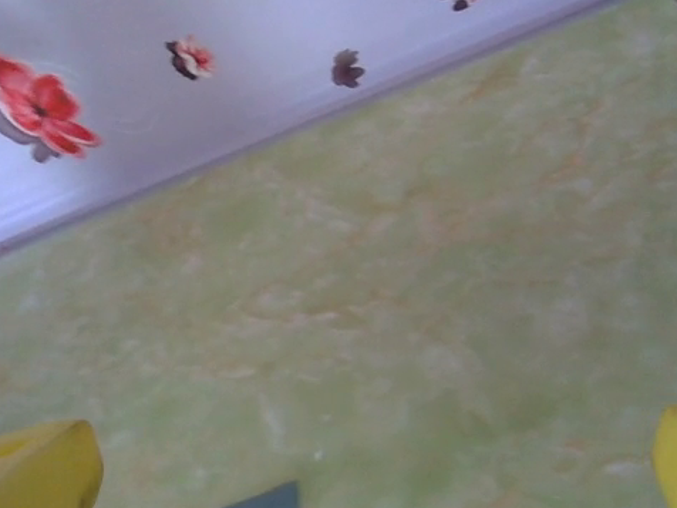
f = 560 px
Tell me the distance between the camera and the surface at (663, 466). approx. 9.2 cm
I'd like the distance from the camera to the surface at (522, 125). approx. 43.2 cm
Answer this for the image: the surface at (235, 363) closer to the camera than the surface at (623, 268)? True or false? false
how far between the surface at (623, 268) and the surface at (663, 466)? approx. 27.0 cm
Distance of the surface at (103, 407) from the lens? approx. 43.0 cm
